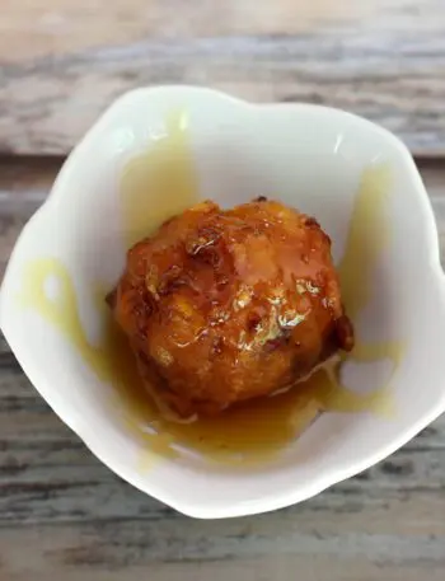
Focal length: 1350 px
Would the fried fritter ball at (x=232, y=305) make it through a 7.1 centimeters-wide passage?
Yes.
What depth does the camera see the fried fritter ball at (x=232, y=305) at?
25.6 centimeters.
